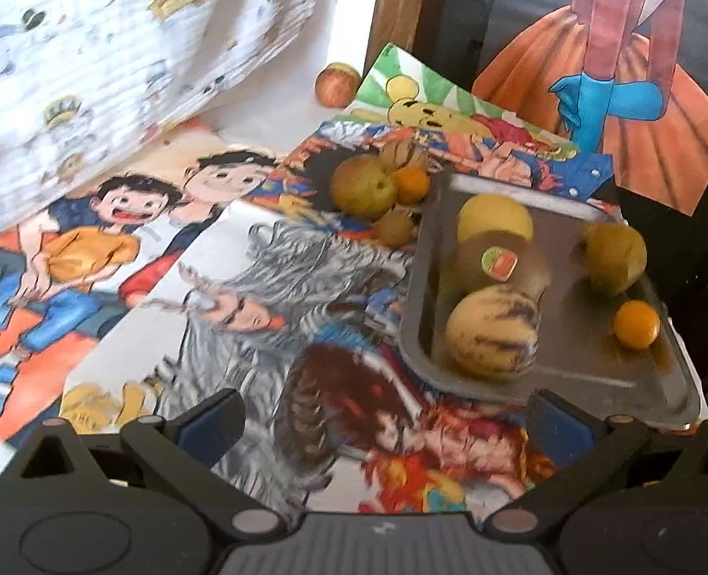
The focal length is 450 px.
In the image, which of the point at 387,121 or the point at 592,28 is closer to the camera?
the point at 387,121

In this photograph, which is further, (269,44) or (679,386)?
(269,44)

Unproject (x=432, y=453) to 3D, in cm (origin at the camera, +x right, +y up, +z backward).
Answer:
(3.7, -7.9, -19.6)

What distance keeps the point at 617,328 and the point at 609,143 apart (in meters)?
0.731

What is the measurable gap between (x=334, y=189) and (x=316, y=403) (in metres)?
0.193

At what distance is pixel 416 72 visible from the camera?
26.27 inches

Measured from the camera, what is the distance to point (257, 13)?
0.414m

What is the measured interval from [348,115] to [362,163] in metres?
0.317

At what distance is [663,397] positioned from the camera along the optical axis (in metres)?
0.231

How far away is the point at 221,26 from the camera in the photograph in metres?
0.388

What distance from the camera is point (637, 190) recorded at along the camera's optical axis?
0.834 meters

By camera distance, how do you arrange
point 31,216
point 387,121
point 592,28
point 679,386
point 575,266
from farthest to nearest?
point 592,28 → point 387,121 → point 575,266 → point 31,216 → point 679,386

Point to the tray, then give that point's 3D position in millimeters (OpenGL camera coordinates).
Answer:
(590, 379), at (148, -59, -245)

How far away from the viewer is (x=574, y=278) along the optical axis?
0.337m

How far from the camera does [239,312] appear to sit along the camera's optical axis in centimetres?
25.1

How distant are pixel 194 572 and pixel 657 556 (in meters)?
0.060

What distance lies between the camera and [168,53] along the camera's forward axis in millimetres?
316

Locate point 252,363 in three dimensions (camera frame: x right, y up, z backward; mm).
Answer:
(-52, -39, -218)
